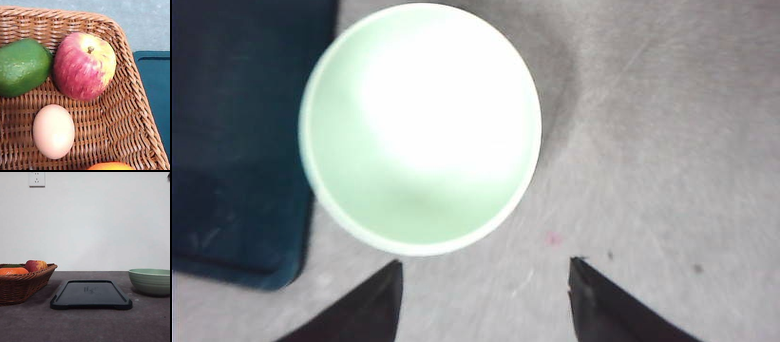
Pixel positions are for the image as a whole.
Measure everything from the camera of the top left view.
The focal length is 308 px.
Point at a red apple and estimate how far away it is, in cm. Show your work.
Position in the image: (84, 65)
Opposite edges: (68, 96), (98, 36)
Size in the image = √((98 - 68)² + (96 - 36)²) = 67 px
Actual size ≈ 7.7 cm
Depth = focal length · actual size / size in the image = 308 · 7.7 / 67 = 35.4 cm
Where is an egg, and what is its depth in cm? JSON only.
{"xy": [54, 132], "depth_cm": 31.3}
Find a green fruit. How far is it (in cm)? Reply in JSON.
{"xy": [18, 67], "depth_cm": 31.9}
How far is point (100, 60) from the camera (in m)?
0.335
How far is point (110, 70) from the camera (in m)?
0.344
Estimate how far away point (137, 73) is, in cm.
36.5
